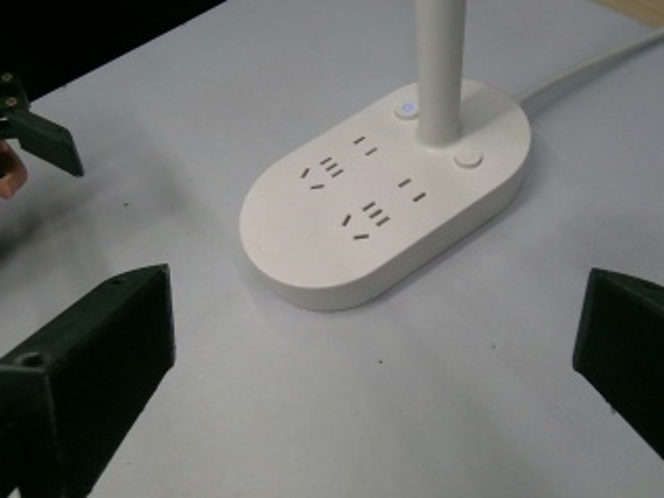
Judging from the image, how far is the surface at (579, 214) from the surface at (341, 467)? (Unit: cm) 18.6 centimeters.
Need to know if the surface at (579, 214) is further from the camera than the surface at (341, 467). Yes.
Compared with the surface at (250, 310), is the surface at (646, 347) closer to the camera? Yes.
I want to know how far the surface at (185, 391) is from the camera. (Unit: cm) 24.1 centimeters.
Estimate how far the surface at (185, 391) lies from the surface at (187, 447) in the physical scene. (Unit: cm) 2.9 centimeters.
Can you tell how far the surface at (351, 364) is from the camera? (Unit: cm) 23.2 centimeters.
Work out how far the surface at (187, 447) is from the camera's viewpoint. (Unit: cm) 22.5 centimeters.
